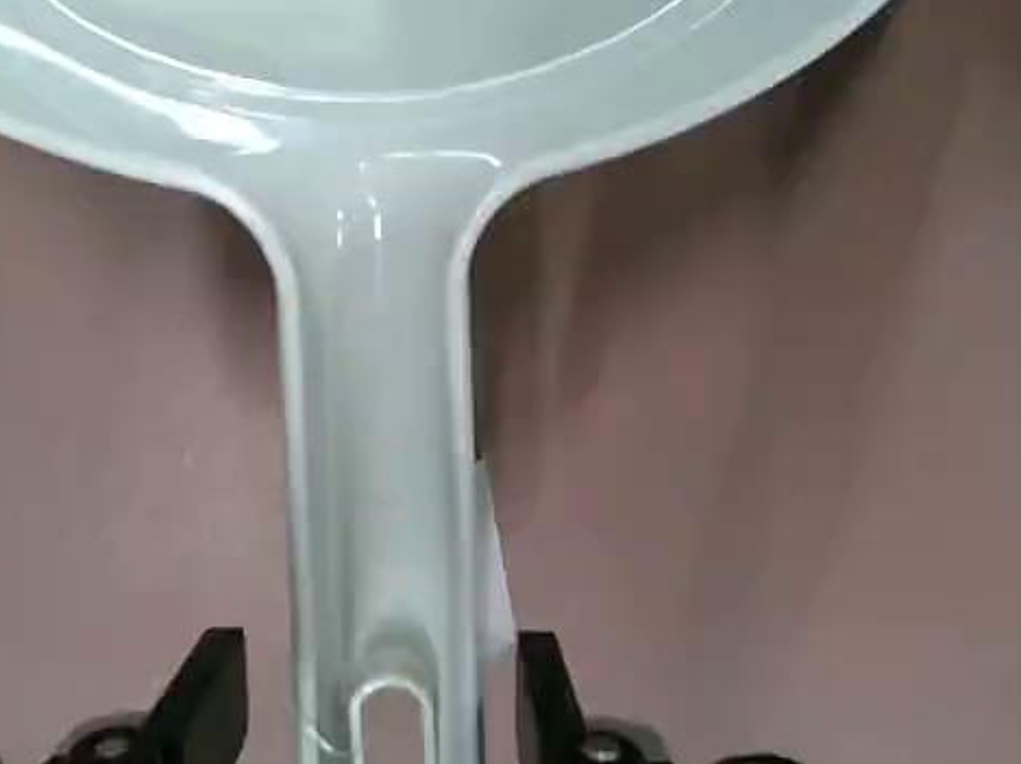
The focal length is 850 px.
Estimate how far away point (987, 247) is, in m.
0.20
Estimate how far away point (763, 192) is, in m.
0.19
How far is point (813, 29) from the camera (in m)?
0.13
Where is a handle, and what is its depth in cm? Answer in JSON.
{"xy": [377, 242], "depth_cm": 13.0}
